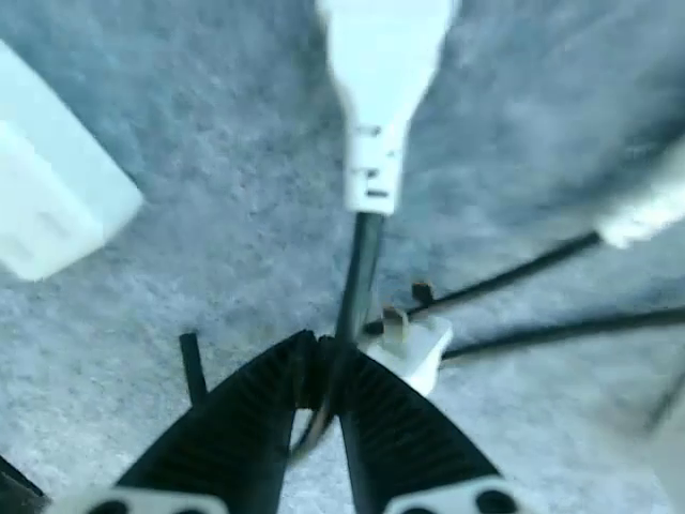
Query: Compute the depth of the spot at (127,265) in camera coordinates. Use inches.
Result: 5.2in
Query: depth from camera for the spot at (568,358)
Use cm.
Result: 13.7cm
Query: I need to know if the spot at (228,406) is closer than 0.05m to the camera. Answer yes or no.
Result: no
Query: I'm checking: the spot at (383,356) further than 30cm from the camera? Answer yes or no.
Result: no
